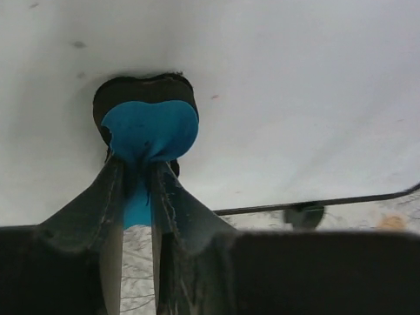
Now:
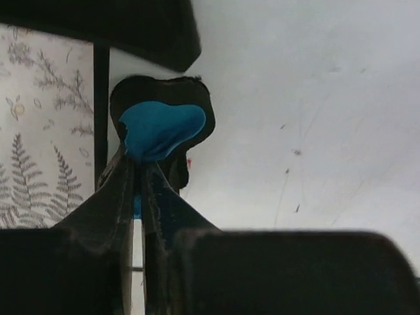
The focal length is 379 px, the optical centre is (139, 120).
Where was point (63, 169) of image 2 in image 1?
out of view
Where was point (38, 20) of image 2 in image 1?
moved
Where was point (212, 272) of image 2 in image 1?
on the gripper
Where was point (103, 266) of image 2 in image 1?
on the gripper
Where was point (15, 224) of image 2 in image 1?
out of view
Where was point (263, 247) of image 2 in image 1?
on the gripper
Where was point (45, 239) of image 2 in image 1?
on the gripper
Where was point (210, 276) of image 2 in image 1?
on the gripper
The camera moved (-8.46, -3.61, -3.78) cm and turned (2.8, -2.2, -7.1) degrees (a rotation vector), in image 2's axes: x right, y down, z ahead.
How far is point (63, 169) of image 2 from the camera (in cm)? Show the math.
In image 1: out of view, so can't triangulate
Depth by eye ≈ 27.9 cm
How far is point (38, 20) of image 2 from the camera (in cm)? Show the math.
In image 1: it moved, so can't triangulate
Depth by eye ≈ 10.6 cm
